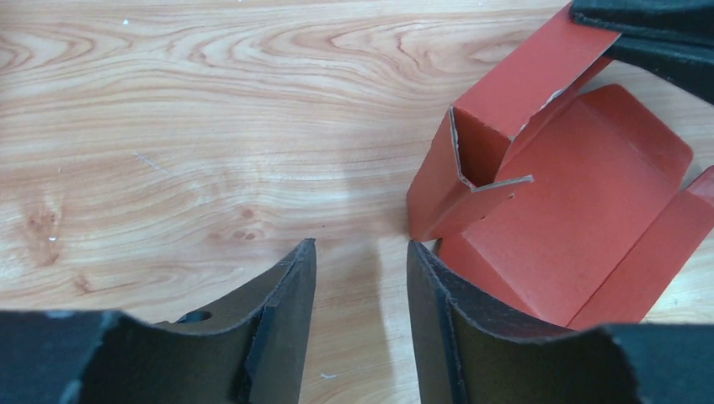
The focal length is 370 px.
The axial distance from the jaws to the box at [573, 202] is 0.042 metres.
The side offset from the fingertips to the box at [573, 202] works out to 0.113 metres to the right.
